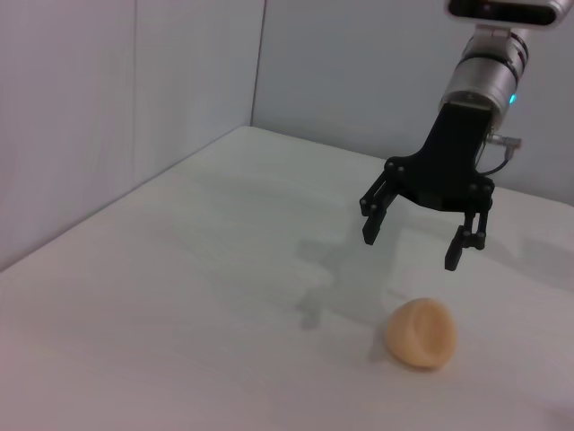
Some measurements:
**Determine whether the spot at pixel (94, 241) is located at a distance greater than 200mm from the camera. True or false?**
True

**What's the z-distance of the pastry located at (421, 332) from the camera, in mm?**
445mm

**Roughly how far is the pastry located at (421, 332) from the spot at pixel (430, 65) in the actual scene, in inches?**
19.7in

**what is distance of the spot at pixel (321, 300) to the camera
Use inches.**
20.2in

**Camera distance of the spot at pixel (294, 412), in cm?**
38.5cm

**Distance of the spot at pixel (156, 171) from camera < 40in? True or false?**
True

